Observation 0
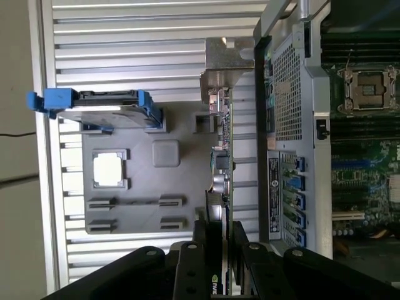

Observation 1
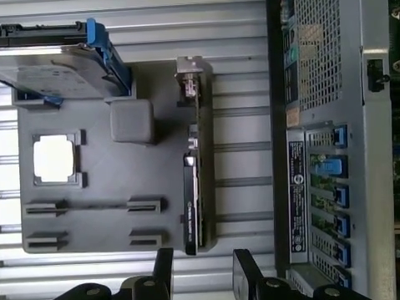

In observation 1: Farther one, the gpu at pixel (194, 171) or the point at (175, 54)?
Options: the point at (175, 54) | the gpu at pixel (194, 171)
the point at (175, 54)
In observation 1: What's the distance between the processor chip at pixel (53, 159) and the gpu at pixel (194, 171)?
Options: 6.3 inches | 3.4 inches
6.3 inches
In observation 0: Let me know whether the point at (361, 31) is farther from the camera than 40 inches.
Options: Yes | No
No
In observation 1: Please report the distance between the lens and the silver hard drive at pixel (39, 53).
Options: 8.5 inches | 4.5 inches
8.5 inches
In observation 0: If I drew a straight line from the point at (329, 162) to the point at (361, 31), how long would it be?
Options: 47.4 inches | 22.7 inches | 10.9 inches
10.9 inches
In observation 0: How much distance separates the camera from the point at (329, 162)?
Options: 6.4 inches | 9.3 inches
9.3 inches
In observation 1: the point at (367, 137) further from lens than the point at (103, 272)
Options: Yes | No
No
